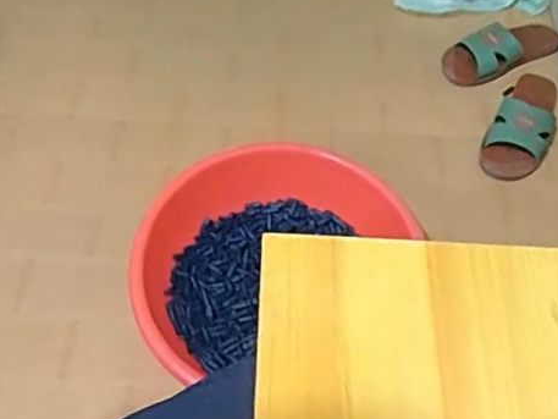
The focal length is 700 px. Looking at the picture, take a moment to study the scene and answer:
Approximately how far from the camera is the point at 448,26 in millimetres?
1222

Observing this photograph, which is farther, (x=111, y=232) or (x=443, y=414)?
(x=111, y=232)

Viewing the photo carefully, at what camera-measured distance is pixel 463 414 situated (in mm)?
367

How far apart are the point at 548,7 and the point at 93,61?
826mm

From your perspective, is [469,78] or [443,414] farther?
[469,78]

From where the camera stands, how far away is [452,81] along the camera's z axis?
1166mm

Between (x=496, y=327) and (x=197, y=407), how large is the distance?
0.195 meters

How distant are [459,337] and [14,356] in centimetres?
62.6

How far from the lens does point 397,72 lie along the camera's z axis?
1204mm

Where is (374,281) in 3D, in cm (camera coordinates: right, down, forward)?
(5.3, 4.0, 40.1)

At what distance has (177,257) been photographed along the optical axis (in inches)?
36.31

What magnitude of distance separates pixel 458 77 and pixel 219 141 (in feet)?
1.379

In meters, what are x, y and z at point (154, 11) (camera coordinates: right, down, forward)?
(-0.227, -0.360, 1.245)

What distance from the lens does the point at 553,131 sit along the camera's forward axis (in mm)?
1061

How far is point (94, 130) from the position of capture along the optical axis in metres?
1.067

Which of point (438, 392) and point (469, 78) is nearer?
point (438, 392)

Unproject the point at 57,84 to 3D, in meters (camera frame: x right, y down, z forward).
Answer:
(-0.371, -0.209, 1.154)

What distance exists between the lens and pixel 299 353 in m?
0.376

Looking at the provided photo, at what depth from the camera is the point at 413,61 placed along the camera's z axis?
3.931 feet

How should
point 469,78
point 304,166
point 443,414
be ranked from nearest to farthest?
point 443,414
point 304,166
point 469,78

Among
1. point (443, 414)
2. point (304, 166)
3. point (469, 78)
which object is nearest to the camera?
point (443, 414)

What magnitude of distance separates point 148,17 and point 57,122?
0.283 m

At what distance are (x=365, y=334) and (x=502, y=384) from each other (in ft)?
0.242
